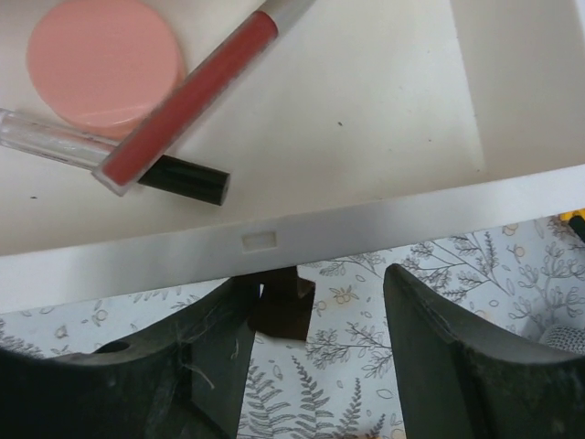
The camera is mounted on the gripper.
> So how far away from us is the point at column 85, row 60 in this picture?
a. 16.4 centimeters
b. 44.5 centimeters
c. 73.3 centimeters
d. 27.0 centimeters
a
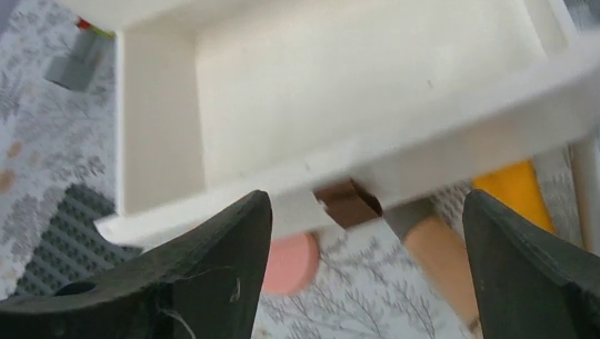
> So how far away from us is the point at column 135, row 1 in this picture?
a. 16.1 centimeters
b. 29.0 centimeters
b
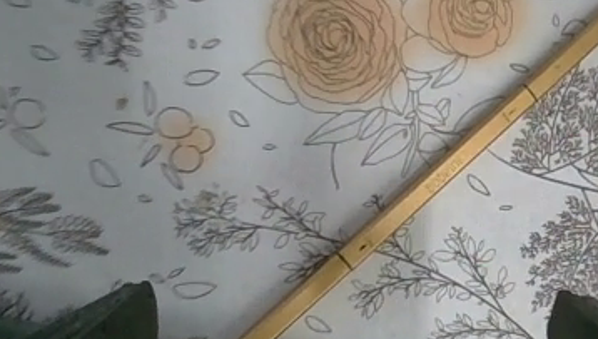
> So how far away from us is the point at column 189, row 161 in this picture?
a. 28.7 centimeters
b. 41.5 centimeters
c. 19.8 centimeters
c
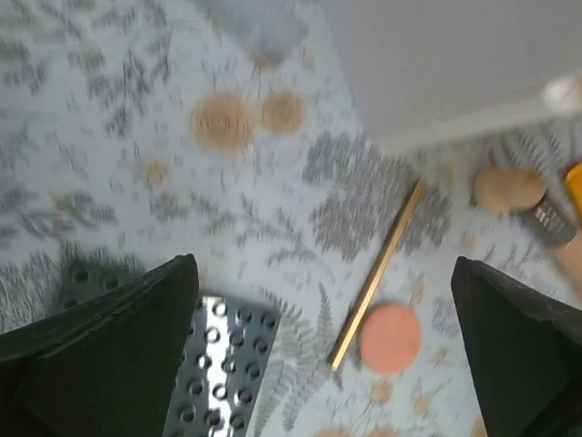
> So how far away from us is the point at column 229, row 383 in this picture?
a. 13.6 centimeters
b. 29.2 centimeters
b
